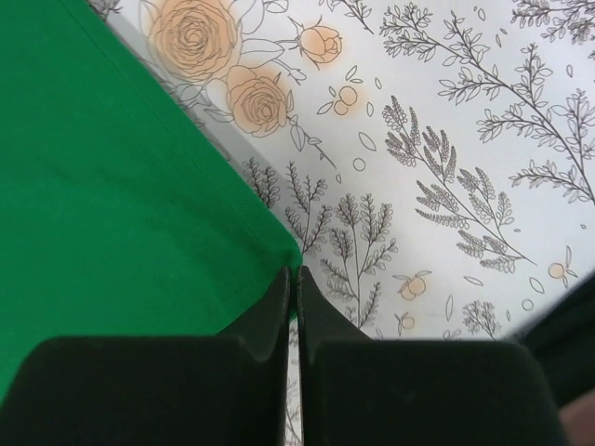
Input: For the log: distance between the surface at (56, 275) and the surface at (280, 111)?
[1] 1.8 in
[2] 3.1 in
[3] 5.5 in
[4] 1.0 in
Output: [3]
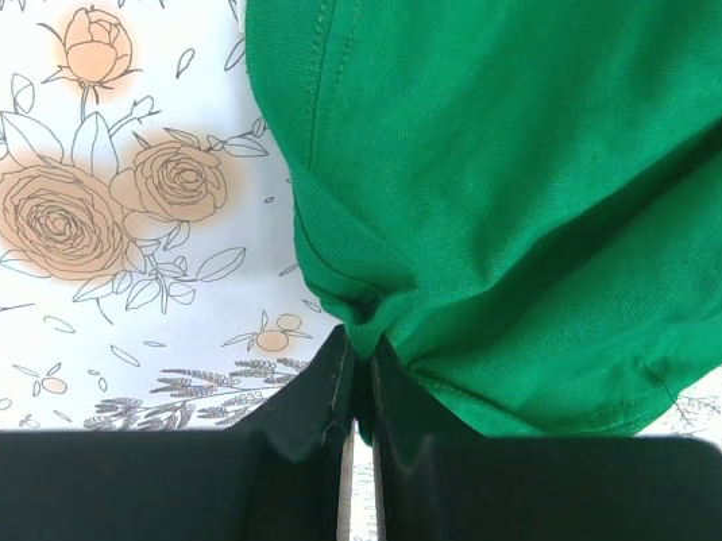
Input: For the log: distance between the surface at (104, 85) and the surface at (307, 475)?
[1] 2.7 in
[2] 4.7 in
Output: [2]
